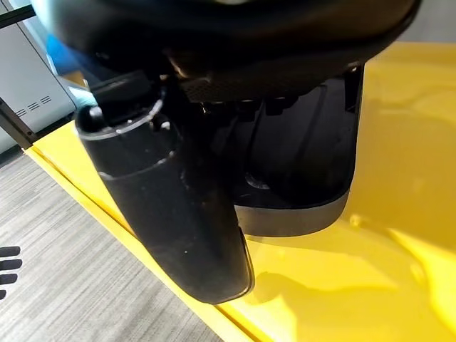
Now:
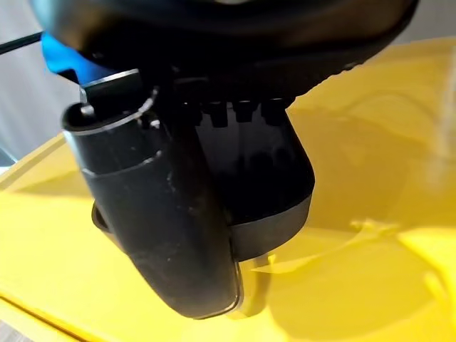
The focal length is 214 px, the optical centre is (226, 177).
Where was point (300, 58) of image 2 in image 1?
on the gripper
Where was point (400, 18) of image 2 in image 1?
on the gripper
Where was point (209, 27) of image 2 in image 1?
on the gripper
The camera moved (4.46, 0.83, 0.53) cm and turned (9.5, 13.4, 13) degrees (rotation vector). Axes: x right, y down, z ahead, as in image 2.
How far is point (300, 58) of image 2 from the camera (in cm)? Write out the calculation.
Same point in image 1: it moves with the camera, so can't triangulate
Depth by eye ~ 5.3 cm
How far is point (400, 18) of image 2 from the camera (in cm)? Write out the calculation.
Same point in image 1: it moves with the camera, so can't triangulate
Depth by eye ~ 4.9 cm
